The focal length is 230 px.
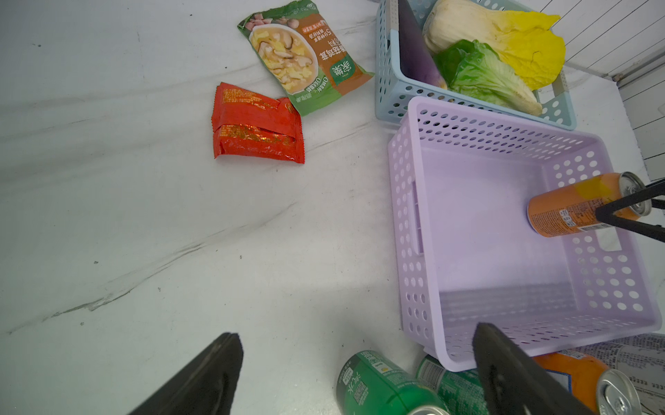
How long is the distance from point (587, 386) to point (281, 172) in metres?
0.344

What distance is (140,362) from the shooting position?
0.199 m

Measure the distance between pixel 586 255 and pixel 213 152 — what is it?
1.699ft

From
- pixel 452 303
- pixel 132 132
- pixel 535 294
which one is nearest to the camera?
pixel 132 132

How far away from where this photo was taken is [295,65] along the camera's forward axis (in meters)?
0.303

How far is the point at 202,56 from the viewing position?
0.280 m

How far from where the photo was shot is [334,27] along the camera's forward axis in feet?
1.163

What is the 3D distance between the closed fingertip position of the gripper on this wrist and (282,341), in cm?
17.0

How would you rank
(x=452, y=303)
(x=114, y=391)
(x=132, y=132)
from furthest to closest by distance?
(x=452, y=303), (x=132, y=132), (x=114, y=391)

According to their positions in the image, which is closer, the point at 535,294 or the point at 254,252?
the point at 254,252

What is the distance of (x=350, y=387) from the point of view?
211 millimetres

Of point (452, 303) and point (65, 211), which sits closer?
point (65, 211)

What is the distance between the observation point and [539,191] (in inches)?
15.51

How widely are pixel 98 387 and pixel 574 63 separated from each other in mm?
962

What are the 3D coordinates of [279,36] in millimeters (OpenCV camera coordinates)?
(-82, -212, 307)

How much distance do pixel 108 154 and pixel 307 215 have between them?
20.2 centimetres

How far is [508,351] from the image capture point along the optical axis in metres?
0.080

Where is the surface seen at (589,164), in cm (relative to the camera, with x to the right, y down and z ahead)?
(36.8, -6.2, 34.5)

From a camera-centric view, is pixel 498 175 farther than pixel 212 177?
Yes

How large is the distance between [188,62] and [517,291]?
0.518 metres

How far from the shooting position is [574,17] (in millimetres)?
469

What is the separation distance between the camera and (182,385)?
0.060m

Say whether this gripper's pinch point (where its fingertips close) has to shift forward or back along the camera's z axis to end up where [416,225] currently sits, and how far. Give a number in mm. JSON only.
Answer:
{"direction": "forward", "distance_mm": 136}

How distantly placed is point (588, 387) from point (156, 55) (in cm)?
52.5

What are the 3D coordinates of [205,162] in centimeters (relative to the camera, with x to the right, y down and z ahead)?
(-14.7, -4.7, 25.3)

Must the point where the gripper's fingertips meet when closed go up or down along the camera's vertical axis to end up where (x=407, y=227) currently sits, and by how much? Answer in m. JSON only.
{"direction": "up", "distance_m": 0.031}

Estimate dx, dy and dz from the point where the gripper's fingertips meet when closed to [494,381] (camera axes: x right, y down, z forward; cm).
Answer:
(5.6, 0.9, -1.0)
